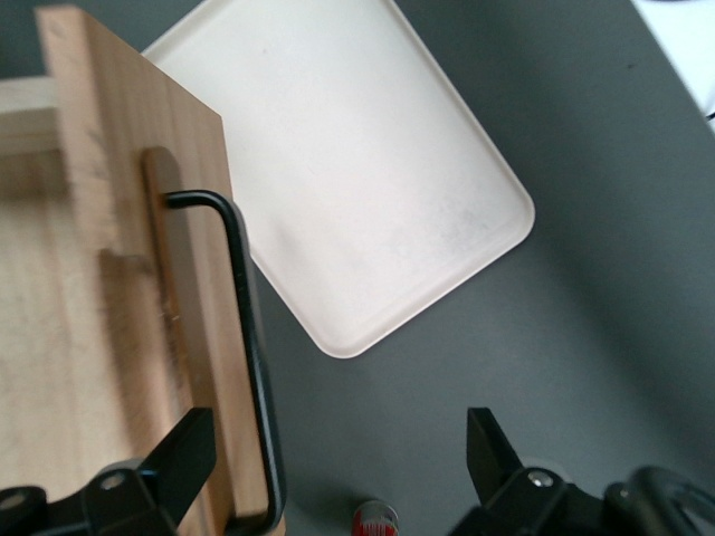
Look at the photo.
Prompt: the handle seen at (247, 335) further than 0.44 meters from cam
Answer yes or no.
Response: No.

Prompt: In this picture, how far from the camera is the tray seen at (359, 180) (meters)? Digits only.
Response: 0.451

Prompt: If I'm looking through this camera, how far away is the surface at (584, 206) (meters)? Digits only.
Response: 0.443

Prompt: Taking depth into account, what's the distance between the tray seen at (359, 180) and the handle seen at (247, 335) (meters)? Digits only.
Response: 0.284

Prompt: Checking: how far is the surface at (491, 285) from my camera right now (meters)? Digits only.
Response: 0.457

